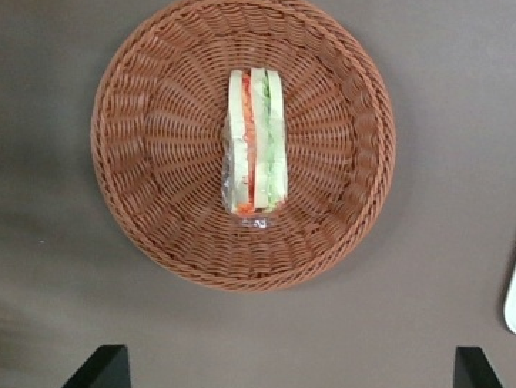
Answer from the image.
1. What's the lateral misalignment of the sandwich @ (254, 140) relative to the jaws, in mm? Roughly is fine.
I'd say 61 mm to the left.
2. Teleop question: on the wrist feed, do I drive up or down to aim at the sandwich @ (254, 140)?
It's up.
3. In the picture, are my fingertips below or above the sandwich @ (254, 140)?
The fingertips appear below the sandwich @ (254, 140) in the picture.
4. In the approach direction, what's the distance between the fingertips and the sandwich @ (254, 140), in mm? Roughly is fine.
The sandwich @ (254, 140): 344 mm.
